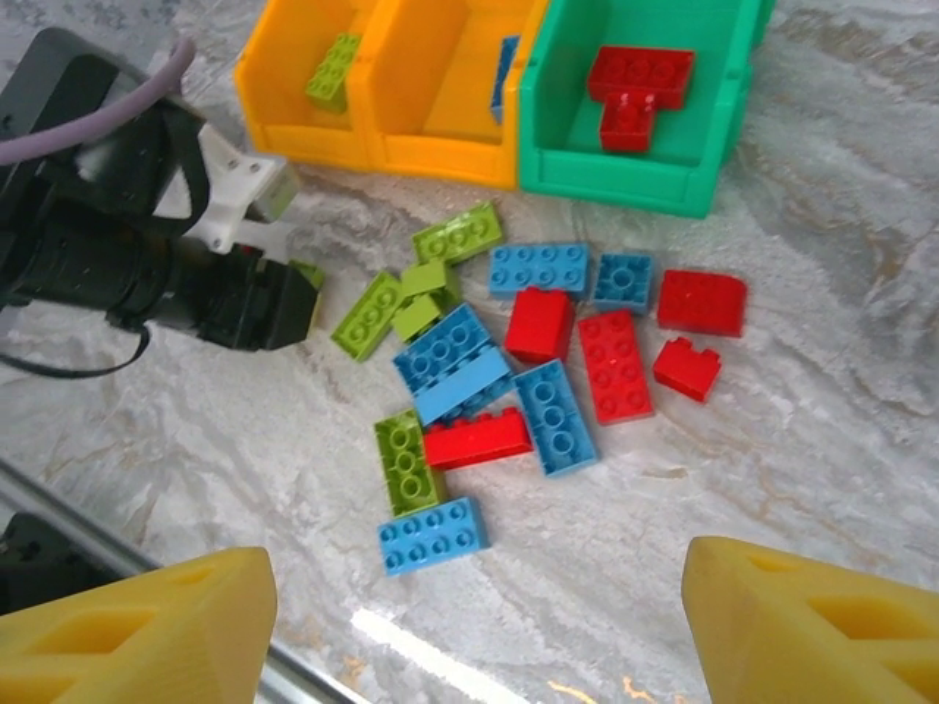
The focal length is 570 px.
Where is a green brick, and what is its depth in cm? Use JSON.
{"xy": [455, 241], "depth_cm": 41.1}
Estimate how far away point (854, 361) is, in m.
0.308
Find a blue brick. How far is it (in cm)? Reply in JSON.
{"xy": [432, 536], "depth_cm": 34.5}
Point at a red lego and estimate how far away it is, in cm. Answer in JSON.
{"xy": [608, 333], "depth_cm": 34.1}
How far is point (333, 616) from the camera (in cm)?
37.3
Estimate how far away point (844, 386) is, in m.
0.307
